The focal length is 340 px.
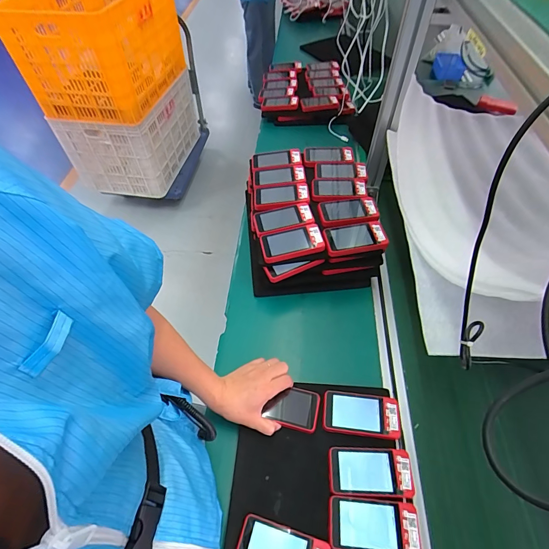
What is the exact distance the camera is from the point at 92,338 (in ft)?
0.798

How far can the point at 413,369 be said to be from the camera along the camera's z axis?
0.655 m

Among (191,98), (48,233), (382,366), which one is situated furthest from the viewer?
(191,98)

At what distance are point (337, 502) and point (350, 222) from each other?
481 millimetres

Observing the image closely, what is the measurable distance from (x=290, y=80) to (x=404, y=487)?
1.254m

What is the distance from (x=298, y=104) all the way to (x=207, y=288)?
1.041 meters

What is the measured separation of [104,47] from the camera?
129.9 cm

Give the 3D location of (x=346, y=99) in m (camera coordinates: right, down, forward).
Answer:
(0.240, -0.585, 1.138)

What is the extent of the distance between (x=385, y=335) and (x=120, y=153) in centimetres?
147.9

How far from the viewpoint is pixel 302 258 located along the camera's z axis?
2.193ft

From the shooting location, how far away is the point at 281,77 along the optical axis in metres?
1.255

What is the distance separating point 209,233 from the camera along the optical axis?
1900mm

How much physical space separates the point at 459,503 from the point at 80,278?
1.946 feet

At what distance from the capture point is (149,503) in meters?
0.298

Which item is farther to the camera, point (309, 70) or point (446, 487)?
point (309, 70)

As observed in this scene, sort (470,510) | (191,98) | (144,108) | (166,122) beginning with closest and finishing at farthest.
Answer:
(470,510) < (144,108) < (166,122) < (191,98)

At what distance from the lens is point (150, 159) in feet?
5.288

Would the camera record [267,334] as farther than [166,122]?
No

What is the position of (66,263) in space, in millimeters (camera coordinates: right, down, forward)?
(-133, -7, 219)

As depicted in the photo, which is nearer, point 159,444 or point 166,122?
point 159,444

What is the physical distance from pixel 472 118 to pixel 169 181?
1489 millimetres

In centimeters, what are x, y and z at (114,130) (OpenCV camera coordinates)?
(-69.9, -62.9, 149.4)

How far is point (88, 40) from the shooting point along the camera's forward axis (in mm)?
1286
